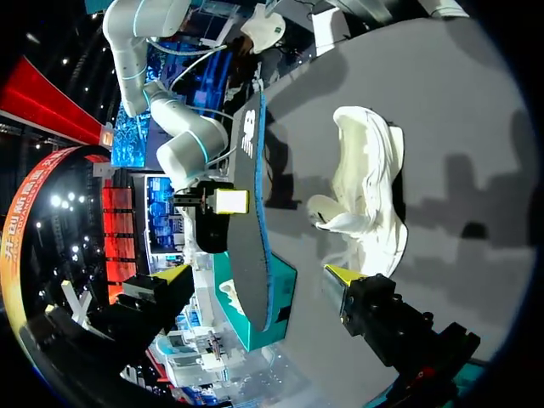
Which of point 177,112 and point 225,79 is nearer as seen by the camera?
point 177,112

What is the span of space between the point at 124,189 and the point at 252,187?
704.1cm

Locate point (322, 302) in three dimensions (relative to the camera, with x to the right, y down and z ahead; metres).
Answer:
(0.139, 0.242, 0.378)

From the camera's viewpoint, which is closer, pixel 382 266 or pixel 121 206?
pixel 382 266

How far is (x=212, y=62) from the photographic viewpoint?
83.00 inches

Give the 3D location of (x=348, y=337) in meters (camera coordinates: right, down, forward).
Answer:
(0.189, 0.306, 0.291)

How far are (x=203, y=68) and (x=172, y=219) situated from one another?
5312 mm

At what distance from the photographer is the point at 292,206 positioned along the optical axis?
1.615 feet

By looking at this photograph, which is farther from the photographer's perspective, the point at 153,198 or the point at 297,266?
the point at 153,198

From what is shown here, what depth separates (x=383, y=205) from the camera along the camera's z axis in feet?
0.643

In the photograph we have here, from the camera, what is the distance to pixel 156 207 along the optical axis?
18.520ft

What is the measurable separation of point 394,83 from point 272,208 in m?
0.493

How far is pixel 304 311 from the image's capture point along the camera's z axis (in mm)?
429

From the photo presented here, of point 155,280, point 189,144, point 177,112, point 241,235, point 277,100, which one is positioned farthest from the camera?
point 277,100

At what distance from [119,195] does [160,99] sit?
21.991ft

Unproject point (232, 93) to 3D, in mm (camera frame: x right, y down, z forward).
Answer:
(-643, -2129, 2975)

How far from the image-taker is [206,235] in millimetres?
259

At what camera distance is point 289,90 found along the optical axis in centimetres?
48.7

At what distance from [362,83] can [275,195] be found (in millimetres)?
404

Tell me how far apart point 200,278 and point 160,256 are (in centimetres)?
199.6

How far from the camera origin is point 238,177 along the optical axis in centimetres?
19.5

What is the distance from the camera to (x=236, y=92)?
291.4 cm

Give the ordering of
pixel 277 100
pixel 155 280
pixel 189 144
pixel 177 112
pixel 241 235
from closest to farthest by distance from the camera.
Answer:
1. pixel 155 280
2. pixel 241 235
3. pixel 189 144
4. pixel 177 112
5. pixel 277 100
